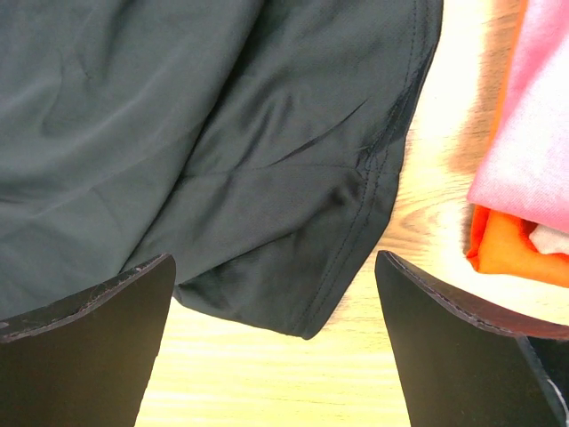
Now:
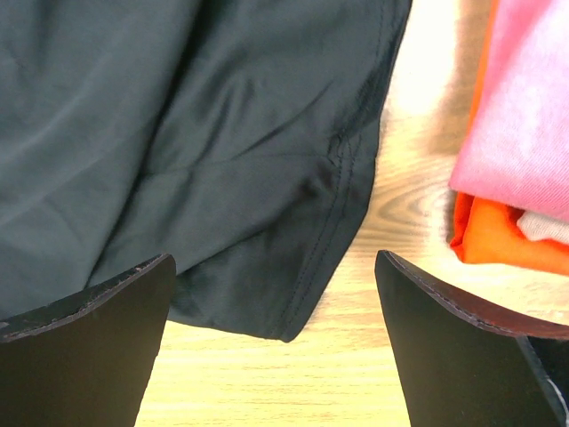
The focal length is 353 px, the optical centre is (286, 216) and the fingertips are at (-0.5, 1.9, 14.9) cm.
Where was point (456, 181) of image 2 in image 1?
[473, 194]
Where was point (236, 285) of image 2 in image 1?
[263, 282]
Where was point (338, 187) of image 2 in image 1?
[364, 197]
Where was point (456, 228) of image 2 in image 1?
[472, 240]
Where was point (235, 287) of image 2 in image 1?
[262, 284]
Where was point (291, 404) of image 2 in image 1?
[306, 402]
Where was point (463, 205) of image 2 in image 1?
[480, 218]
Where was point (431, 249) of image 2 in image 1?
[448, 259]
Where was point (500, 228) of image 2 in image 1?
[513, 241]
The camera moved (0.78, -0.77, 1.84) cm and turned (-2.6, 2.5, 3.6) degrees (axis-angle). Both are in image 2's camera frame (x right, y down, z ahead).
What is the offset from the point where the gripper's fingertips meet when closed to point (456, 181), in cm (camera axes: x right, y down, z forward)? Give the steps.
Same point in image 1: (473, 194)
Lens distortion: small
With the camera's turn undone = (473, 194) rotated by (2.6, -2.5, -3.6) degrees = (452, 167)
Parallax in y = 167 - 181 = -14 px
Pixels from centre = 167 - 216 = -49 px
Depth = (focal length * move down - pixels from centre * move ahead) / parallax = (353 * (-0.77) - (-49) * 1.84) / (-14) = (-271.81 - (-90.16)) / (-14) = -181.65 / (-14) = 13.0 cm
Right of the camera = (x - centre x) * depth / focal length = (456 - 286) * 13.0 / 353 = 6.3 cm
Down from the camera = (y - centre y) * depth / focal length = (181 - 216) * 13.0 / 353 = -1.3 cm
From the fingertips = (right, down, depth) - fingertips = (6.3, -1.3, 13.0) - (-0.5, 1.9, 14.9) = (6.8, -3.2, -1.9) cm
Is that point where the fingertips would close? no
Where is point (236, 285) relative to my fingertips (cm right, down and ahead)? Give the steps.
Same point in image 1: (263, 282)
Lens distortion: small
With the camera's turn undone = (263, 282) rotated by (2.6, -2.5, -3.6) degrees = (251, 268)
Parallax in y = 268 - 285 = -17 px
Pixels from centre = 268 - 216 = 52 px
Depth = (focal length * move down - pixels from centre * move ahead) / parallax = (353 * (-0.77) - 52 * 1.84) / (-17) = (-271.81 - 95.68) / (-17) = -367.49 / (-17) = 21.6 cm
Right of the camera = (x - centre x) * depth / focal length = (236 - 286) * 21.6 / 353 = -3.1 cm
Down from the camera = (y - centre y) * depth / focal length = (285 - 216) * 21.6 / 353 = 4.2 cm
From the fingertips = (right, down, depth) - fingertips = (-3.1, 4.2, 21.6) - (-0.5, 1.9, 14.9) = (-2.6, 2.3, 6.7) cm
Is that point where the fingertips would close? no
